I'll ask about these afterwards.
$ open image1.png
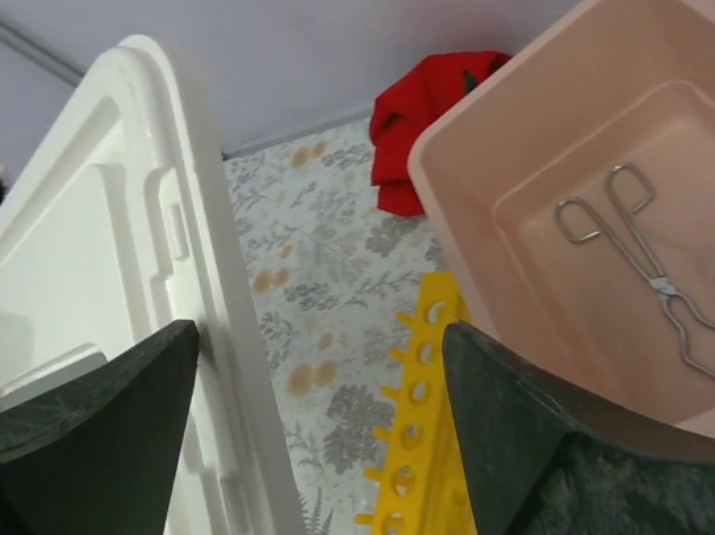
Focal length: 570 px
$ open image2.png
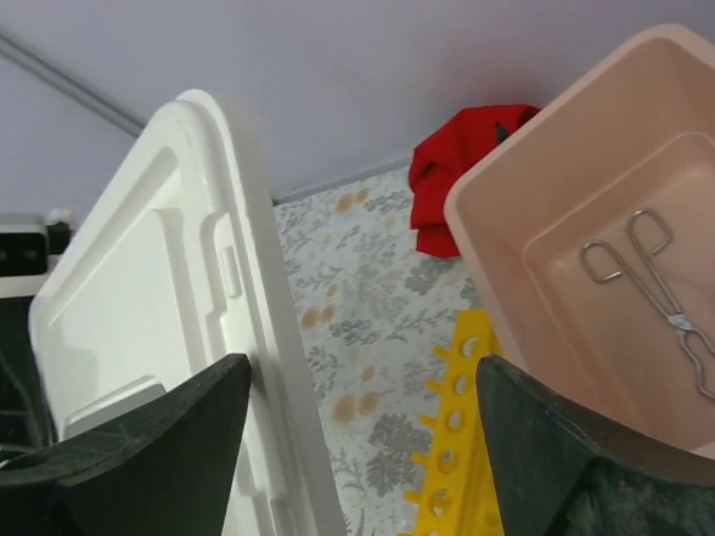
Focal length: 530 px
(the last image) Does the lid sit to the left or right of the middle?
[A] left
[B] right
A
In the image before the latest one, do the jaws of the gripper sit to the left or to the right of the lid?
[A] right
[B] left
A
